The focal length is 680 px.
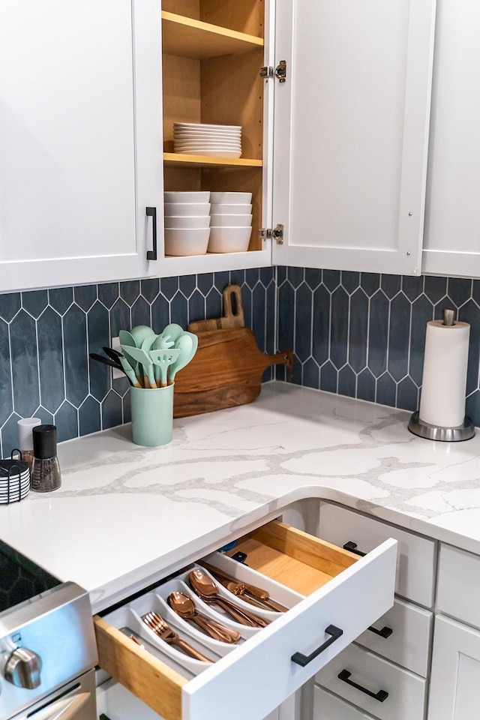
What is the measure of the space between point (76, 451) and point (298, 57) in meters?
1.17

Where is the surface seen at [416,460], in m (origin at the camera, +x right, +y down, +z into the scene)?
(0.44, 0.25, 1.70)

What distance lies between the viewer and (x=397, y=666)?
1.51 m

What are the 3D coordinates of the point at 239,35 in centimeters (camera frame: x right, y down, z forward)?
(0, -83, 172)

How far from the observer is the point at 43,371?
5.70 ft

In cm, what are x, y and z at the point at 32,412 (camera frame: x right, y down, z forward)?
(-53, 14, 173)

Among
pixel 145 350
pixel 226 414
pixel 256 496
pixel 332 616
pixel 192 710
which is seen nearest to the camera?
pixel 192 710

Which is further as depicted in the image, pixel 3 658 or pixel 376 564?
pixel 376 564

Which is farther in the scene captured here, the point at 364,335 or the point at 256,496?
the point at 364,335

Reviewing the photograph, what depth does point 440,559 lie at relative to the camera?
1.39 meters

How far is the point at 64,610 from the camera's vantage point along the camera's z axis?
107 cm

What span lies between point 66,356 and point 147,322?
0.92 ft

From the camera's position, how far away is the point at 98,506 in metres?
1.42

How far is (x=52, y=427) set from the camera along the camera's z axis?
57.5 inches

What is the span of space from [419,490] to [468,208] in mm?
640

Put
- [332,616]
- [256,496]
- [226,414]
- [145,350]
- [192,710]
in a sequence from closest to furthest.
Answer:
[192,710]
[332,616]
[256,496]
[145,350]
[226,414]

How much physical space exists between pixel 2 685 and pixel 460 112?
4.61 ft

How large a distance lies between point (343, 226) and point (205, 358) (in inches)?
23.4

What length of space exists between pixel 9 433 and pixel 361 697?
3.47 feet

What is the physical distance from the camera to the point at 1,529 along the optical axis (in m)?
1.33

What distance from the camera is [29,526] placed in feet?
4.40

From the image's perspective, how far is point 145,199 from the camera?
59.8 inches
